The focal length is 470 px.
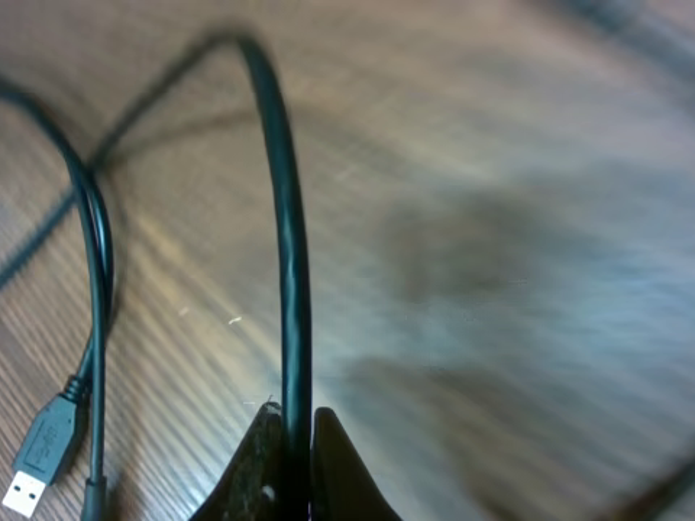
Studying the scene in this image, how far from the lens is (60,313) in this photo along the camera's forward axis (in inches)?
6.65

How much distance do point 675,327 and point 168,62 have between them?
0.175m

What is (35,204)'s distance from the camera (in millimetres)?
176

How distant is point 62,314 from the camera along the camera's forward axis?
0.553 ft

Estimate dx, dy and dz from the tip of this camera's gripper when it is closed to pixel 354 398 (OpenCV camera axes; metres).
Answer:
(0.010, 0.006, 0.044)

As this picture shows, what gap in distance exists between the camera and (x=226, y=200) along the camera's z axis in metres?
0.155

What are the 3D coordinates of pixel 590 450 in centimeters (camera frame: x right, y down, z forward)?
(6.1, 4.8, 12.3)

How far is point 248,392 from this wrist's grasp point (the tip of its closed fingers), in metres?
0.058

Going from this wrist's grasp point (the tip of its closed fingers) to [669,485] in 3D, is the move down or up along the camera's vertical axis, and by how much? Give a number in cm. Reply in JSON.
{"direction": "down", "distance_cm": 1.9}

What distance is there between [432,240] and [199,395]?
0.090m

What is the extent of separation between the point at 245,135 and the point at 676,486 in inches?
6.00

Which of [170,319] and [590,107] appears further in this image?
[170,319]

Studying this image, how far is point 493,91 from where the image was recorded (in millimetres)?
136

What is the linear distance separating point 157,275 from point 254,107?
0.219ft

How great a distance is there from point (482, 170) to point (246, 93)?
8.1cm

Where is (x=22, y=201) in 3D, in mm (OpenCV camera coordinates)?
(-131, -24, 178)

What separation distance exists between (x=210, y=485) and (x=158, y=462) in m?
0.021

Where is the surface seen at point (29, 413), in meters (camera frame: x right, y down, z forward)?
(-0.122, 0.059, 0.169)

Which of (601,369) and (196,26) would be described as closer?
(601,369)

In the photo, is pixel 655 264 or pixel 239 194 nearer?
pixel 655 264

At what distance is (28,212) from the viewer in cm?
17.7

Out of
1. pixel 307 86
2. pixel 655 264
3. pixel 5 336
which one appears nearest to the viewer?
pixel 655 264

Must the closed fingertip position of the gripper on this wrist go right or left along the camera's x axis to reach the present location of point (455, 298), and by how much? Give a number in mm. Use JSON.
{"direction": "right", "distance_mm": 38}

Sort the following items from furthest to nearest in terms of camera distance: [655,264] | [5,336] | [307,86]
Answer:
[5,336] > [307,86] > [655,264]

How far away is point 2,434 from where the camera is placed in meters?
0.172

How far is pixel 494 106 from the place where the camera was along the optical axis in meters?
0.136

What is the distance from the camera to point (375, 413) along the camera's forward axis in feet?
0.450
